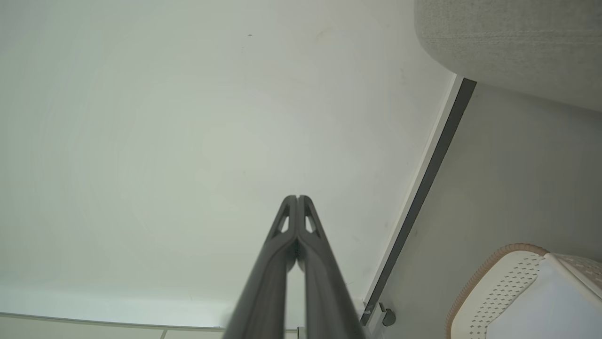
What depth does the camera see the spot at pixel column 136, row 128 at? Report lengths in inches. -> Approx. 24.3 inches.
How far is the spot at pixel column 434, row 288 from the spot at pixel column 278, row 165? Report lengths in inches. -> Approx. 24.4 inches.
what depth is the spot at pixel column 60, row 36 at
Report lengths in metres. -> Approx. 0.493 metres.
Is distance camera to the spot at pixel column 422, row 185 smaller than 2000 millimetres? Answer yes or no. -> Yes.
